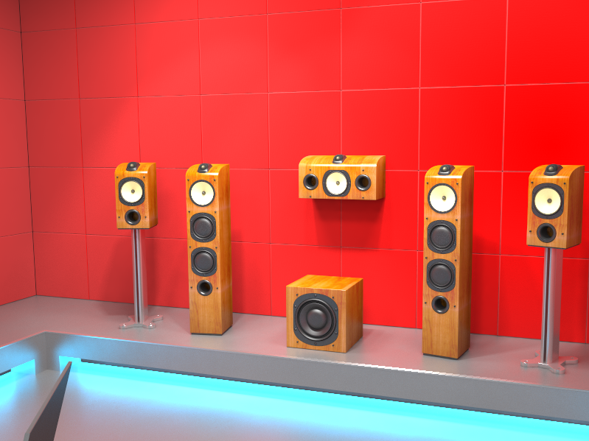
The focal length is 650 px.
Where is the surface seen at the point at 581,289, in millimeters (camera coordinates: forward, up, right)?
(3706, -401, 1664)

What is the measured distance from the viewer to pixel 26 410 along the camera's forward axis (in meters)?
3.56

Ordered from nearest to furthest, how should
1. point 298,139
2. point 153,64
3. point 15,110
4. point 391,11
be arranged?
point 391,11, point 298,139, point 153,64, point 15,110

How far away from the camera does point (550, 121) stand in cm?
368

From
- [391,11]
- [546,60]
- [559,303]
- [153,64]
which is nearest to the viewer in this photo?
[559,303]

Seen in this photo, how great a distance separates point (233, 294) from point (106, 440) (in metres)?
1.56

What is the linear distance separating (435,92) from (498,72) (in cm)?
38

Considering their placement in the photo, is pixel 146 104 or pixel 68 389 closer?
pixel 68 389

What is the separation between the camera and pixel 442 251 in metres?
3.46

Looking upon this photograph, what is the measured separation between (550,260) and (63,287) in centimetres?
359

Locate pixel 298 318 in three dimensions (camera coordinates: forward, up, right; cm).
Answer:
(373, -56, 3)

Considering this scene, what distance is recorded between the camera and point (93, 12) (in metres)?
4.73

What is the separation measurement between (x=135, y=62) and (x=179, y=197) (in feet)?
3.26

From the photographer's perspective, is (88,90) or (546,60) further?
(88,90)

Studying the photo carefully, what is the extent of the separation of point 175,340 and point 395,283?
55.2 inches

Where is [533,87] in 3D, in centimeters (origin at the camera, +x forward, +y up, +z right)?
(369, 77, 137)

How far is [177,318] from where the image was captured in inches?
175

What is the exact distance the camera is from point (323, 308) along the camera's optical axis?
367cm

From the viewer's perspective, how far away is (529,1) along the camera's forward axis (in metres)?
3.65

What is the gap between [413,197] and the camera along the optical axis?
402cm

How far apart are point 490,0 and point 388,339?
6.79 feet

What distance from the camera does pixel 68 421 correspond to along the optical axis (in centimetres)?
341
